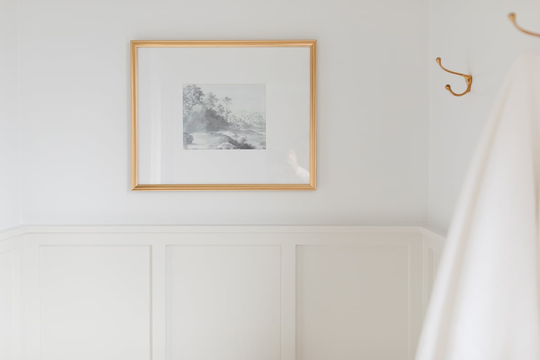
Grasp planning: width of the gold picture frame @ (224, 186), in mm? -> Around 526 mm across.
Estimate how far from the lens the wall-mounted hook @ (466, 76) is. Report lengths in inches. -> It's roughly 49.6 in from the lens.
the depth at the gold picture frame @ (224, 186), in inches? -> The depth is 59.6 in.
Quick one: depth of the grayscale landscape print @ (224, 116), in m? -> It's about 1.509 m away.
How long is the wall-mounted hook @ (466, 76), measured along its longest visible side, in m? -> It's 0.112 m long.
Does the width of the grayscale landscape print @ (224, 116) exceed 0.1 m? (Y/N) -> Y
